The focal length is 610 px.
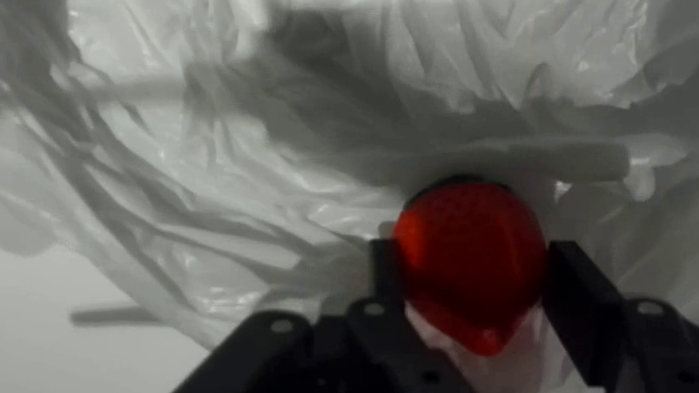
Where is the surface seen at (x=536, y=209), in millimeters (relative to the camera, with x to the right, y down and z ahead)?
(56, 4, 182)

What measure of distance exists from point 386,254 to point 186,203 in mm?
66

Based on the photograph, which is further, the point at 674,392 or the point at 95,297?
the point at 95,297

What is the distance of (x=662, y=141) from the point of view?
163 millimetres

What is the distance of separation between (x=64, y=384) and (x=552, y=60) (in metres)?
0.233

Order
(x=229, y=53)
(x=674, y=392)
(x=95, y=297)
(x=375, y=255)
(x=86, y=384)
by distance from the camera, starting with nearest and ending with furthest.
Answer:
(x=674, y=392) → (x=375, y=255) → (x=229, y=53) → (x=95, y=297) → (x=86, y=384)

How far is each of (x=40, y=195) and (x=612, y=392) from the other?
0.457 feet

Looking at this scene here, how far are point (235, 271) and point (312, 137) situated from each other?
0.148ft

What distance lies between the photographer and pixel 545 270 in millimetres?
164

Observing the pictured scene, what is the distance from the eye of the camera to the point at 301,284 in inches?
6.63

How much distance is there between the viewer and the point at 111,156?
0.177 metres

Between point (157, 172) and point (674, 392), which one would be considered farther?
point (157, 172)

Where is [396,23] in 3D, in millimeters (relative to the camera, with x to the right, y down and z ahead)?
(12, -46, 164)

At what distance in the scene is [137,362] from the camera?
0.824ft

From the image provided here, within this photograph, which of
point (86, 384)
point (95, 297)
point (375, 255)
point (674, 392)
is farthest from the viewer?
point (86, 384)

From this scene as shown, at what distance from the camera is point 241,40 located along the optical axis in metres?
0.172

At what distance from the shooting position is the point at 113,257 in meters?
0.155

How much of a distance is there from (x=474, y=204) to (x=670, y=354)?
68mm

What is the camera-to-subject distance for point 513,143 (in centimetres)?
17.1

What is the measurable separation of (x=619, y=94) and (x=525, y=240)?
4.7 centimetres

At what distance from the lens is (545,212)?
0.182 metres

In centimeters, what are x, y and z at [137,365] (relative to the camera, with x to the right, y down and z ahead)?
(-8.6, 6.9, 25.2)

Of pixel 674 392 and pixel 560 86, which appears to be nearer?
pixel 674 392
